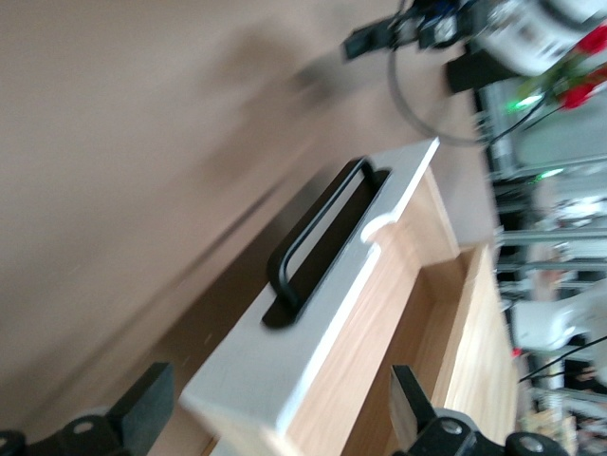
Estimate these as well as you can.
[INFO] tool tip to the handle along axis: 85 mm
